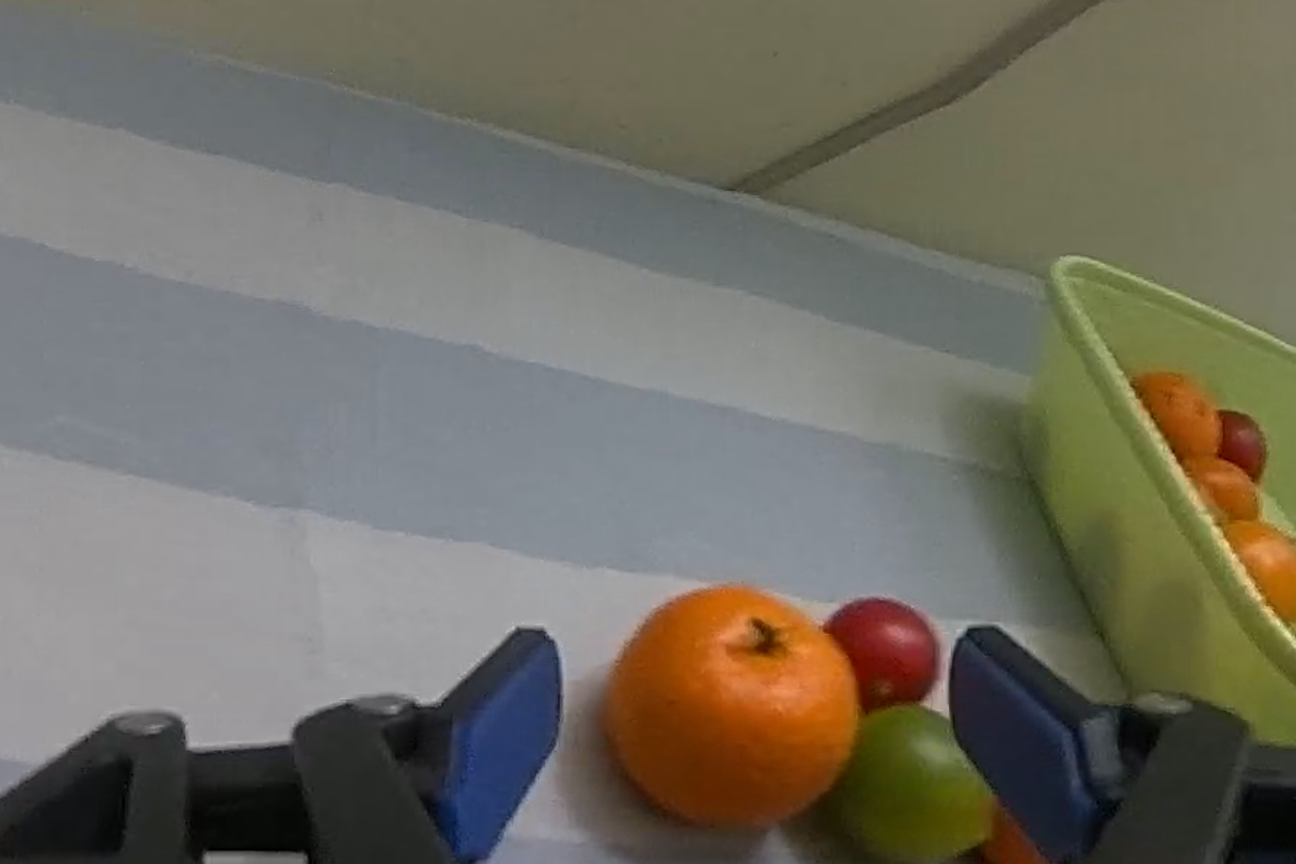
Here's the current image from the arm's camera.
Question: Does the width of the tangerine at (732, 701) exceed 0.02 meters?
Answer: yes

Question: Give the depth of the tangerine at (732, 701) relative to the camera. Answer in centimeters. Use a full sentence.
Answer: The z-distance from the camera to the tangerine at (732, 701) is 16.5 centimeters.

